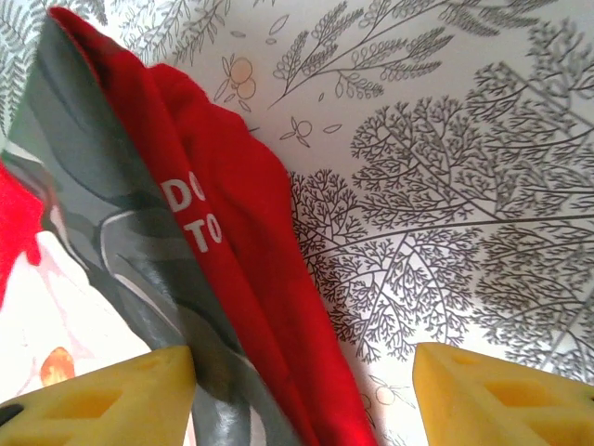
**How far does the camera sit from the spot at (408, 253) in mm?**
The camera is 117 millimeters from the spot at (408, 253).

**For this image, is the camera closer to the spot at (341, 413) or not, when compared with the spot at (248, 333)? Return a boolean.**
False

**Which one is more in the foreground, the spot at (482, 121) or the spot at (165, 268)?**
The spot at (165, 268) is nearer the lens.

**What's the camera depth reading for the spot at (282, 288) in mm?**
Looks like 119 millimeters.

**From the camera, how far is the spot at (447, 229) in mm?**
The spot at (447, 229) sits about 111 millimeters away.

